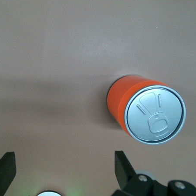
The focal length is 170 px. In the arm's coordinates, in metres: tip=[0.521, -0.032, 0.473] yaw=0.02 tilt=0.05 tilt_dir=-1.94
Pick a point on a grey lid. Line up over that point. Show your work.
Grey lid: at (154, 115)
Going straight down, the gripper lands at: (74, 87)
Gap right in the image ≈ 0.219 m
Gap up in the image ≈ -0.053 m
Image right, in the arm's axes = (cos(yaw), sin(yaw)) = (cos(0.02), sin(0.02)) = (1.000, 0.020)
Image up, in the arm's axes = (-sin(yaw), cos(yaw)) = (-0.020, 1.000)
Move = gap right * image right + gap up * image up = 0.219 * (1.000, 0.020) + (-0.053) * (-0.020, 1.000) = (0.220, -0.049) m
Goal = tip + move = (0.521, -0.032) + (0.220, -0.049) = (0.741, -0.081) m
Distance to move = sqrt(0.220^2 + (-0.049)^2) = 0.225 m
Lined up to begin with (within 0.02 m)? 0.225 >= 0.02, so no
